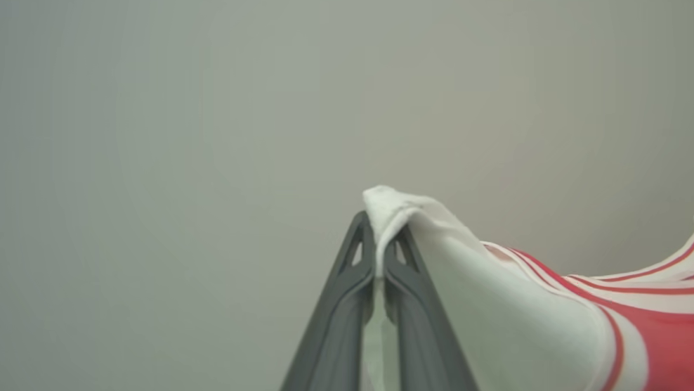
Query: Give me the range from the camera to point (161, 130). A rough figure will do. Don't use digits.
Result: Three hundred forty millimetres
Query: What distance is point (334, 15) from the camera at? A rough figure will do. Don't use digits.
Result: Three hundred thirty-nine millimetres
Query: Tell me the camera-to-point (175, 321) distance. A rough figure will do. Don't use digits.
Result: Three hundred forty-five millimetres
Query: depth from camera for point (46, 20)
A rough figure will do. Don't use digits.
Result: Three hundred fifty-three millimetres
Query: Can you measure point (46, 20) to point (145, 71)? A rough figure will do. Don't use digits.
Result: One hundred thirty-one millimetres
